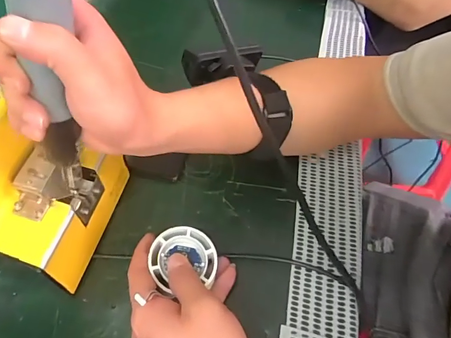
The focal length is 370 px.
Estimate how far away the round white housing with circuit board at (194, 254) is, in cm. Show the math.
Opposite edges: (147, 261), (218, 261)
Actual size ≈ 5.6 cm
Size in pixels = 218 − 147 = 71 px
Distance = focal length × actual size / size in pixels = 370 × 5.6 / 71 = 29.2 cm
